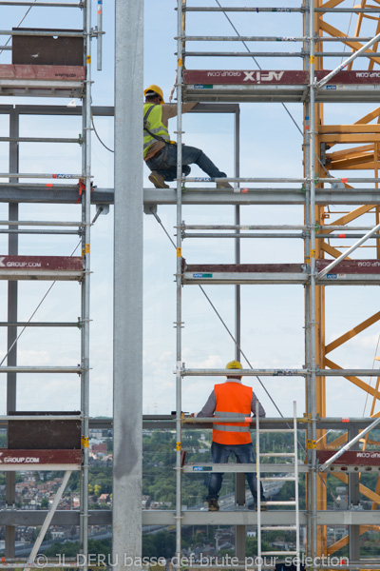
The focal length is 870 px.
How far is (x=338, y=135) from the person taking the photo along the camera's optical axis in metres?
13.1

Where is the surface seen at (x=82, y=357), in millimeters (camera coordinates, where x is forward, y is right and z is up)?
(10539, -1310, -872)

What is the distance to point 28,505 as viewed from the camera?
1079 centimetres

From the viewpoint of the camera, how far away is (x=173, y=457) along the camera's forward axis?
1080 centimetres

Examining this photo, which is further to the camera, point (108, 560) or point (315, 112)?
point (315, 112)

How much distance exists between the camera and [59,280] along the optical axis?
35.6ft

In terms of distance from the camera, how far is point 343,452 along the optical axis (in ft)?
33.9

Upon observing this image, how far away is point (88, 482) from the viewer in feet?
35.1

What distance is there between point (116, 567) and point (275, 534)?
80.1 inches

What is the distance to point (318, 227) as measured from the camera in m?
10.8

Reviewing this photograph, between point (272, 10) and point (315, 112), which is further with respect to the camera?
point (315, 112)

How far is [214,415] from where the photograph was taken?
10.6 m

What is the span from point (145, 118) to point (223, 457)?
4.43 meters

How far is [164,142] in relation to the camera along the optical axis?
11188 millimetres

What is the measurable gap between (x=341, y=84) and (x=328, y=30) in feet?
11.5

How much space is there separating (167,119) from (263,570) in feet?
19.4

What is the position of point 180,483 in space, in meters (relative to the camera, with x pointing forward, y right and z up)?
(10.49, -0.11, -2.40)

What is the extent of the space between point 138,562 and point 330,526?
3.18 m

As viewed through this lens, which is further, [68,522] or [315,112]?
[315,112]

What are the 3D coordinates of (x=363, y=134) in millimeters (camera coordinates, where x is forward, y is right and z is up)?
(13109, 2621, 2276)

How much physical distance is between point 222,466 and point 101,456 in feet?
5.17
